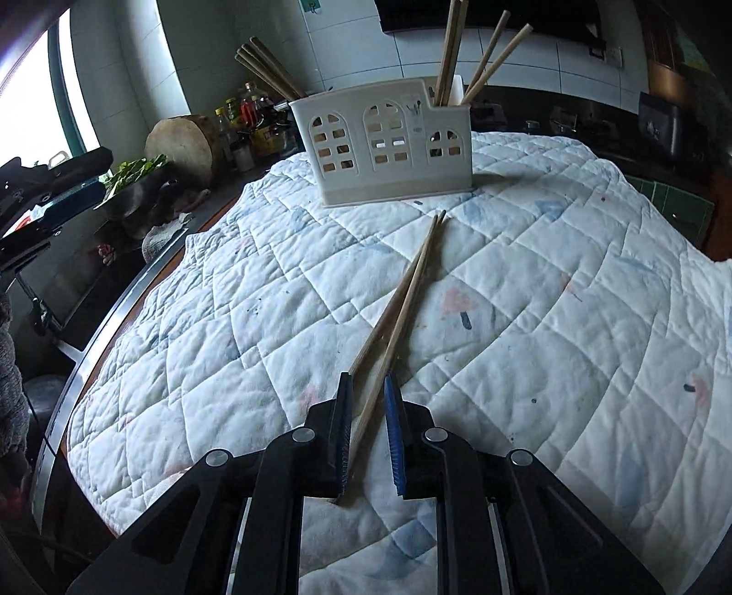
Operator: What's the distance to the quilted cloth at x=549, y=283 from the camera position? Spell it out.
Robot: One hundred seventy-seven millimetres.
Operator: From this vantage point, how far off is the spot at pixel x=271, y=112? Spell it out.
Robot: Seven hundred six millimetres.
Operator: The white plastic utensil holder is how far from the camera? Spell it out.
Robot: Two hundred sixty-six millimetres.
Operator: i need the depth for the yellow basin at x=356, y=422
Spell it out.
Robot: Not visible.
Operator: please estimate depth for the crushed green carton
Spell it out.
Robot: Can't see any crushed green carton.
